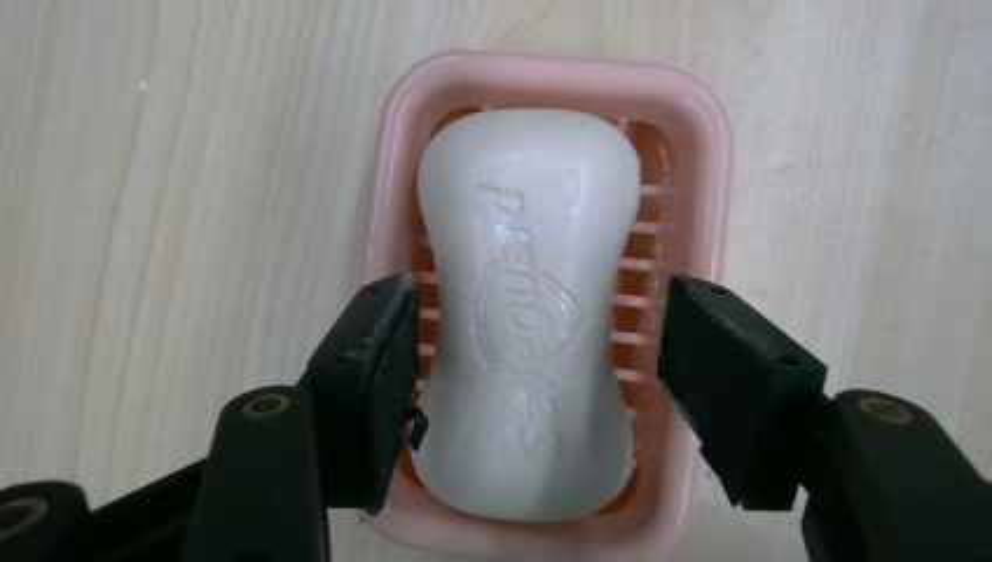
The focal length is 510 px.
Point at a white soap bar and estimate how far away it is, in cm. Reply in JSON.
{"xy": [527, 169], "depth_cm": 8.5}
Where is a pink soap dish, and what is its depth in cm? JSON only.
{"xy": [649, 99], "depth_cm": 12.1}
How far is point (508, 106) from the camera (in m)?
0.129
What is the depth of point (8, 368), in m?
0.167
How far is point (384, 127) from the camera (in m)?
0.127
